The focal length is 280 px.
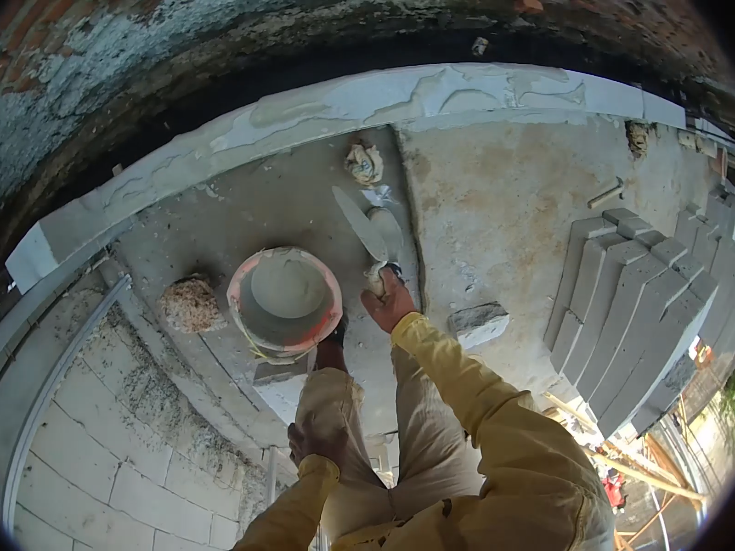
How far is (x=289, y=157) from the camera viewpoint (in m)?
0.693

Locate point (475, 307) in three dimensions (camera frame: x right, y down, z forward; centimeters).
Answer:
(38.6, 11.4, 95.1)

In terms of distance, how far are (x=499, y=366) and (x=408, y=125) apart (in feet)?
3.502

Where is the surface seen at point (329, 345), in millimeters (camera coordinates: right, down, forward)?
(-108, 203, 790)

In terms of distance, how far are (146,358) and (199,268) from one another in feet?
1.713

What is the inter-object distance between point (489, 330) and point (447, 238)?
35.4cm

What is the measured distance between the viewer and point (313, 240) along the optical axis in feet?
2.688

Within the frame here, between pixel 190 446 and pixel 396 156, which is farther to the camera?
pixel 190 446

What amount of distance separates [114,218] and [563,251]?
1386mm

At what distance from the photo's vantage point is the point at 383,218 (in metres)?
0.780

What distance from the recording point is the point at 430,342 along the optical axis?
44.5cm

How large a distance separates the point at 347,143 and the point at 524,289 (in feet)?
2.634

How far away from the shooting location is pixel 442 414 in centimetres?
49.5

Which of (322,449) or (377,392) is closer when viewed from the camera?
(322,449)

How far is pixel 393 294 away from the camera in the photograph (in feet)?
1.580

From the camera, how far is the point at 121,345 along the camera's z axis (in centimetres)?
73.4

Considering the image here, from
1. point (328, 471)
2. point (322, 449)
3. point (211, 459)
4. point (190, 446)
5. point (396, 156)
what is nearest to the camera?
point (328, 471)

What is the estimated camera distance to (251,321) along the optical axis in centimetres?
73.2

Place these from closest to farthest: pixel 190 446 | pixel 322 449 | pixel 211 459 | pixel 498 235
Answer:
1. pixel 322 449
2. pixel 498 235
3. pixel 190 446
4. pixel 211 459

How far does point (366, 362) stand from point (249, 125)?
2.954 feet

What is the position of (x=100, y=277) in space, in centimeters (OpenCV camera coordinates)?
(-95.5, 1.8, 67.5)

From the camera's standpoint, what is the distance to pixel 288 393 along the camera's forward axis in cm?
82.1

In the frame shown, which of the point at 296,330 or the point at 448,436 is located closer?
the point at 448,436
